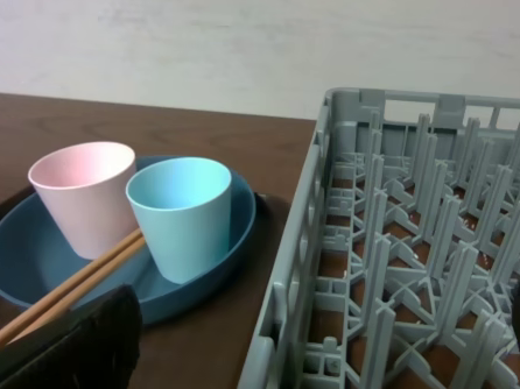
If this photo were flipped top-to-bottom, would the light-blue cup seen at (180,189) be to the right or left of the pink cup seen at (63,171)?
right
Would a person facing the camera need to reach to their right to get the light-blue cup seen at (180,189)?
yes
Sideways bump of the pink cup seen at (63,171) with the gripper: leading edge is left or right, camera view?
left
